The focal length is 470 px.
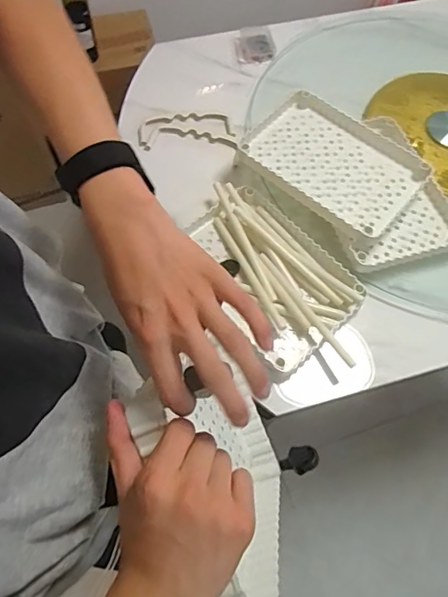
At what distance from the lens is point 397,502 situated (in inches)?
57.48

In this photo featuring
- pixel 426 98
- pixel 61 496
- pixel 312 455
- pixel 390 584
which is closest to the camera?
pixel 61 496

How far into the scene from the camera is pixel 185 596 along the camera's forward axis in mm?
310

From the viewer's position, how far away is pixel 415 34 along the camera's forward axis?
3.475ft

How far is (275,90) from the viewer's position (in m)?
0.943

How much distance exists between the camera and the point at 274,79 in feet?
3.148

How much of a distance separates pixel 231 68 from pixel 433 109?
438mm

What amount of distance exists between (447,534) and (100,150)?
1495 mm

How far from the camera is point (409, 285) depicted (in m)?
0.785

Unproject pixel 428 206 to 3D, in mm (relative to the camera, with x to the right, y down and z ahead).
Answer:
(356, -166, 813)

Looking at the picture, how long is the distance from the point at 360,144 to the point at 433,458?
3.520 feet

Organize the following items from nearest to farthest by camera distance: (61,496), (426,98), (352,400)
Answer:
(61,496)
(426,98)
(352,400)

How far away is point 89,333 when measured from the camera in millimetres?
423

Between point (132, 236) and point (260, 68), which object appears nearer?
point (132, 236)

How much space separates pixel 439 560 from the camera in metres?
1.396

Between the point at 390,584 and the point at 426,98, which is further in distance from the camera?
the point at 390,584

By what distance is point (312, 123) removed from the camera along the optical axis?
846 mm

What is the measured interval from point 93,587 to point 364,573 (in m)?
1.002

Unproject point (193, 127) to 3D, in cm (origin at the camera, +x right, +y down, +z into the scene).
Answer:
(-6.1, -34.8, 90.4)

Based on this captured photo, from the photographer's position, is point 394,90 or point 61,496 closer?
point 61,496

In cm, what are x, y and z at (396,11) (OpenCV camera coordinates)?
(42.7, -71.1, 107.7)

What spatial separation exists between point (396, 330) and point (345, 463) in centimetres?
81.5

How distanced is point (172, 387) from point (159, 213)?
12.2 cm
